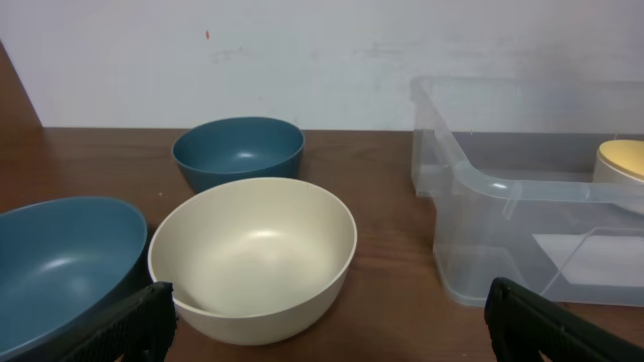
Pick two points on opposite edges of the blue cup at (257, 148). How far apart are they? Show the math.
Physical span ≈ 15.9 cm
Edges: (176, 161), (304, 141)
Apparent span = √((304 - 176)² + (161 - 141)²) = 130 px
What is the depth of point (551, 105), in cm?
43.5
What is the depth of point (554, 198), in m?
0.199
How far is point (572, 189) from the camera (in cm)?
20.2
